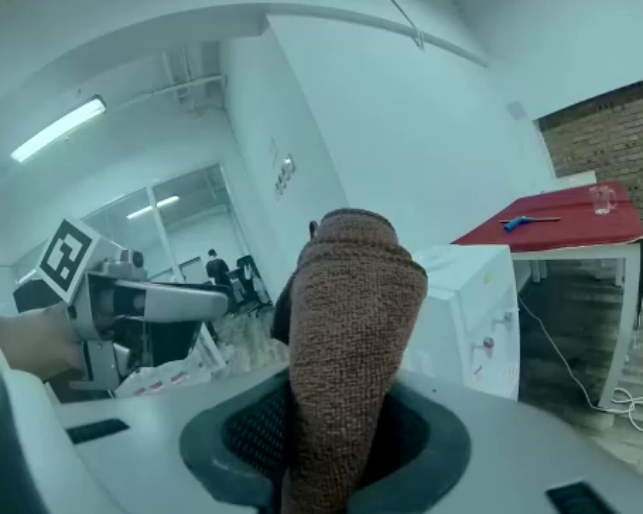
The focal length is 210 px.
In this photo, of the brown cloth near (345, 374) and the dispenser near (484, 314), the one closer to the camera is the brown cloth.
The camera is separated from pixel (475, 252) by 46.1 centimeters.
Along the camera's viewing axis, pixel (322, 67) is 76.8 centimeters out.
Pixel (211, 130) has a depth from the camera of 232.7 centimeters.
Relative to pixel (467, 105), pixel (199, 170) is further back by 118.5 centimeters.
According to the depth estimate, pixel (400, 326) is 7.3 centimeters from the camera.
